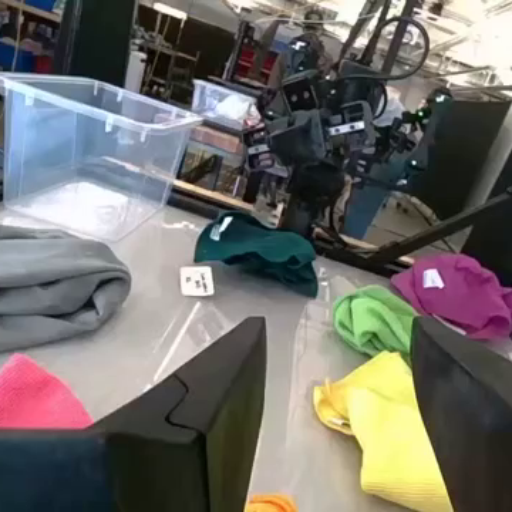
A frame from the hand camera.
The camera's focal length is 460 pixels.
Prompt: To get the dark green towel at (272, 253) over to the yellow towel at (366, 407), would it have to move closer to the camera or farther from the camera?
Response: closer

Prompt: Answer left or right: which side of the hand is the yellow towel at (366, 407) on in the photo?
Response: right

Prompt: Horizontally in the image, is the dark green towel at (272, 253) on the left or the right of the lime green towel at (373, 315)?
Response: left

